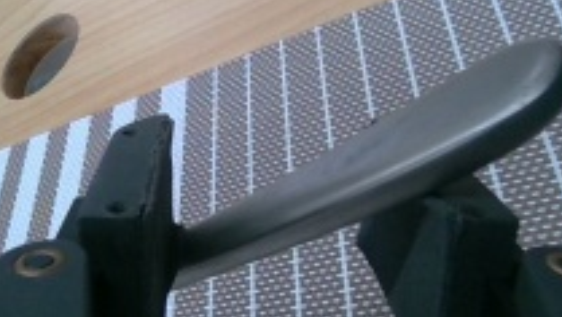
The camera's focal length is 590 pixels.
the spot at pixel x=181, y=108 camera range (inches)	7.9
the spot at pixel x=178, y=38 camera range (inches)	8.7
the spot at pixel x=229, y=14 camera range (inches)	8.4
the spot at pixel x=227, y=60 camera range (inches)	8.0
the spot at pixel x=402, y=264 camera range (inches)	3.6
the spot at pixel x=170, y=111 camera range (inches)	8.0
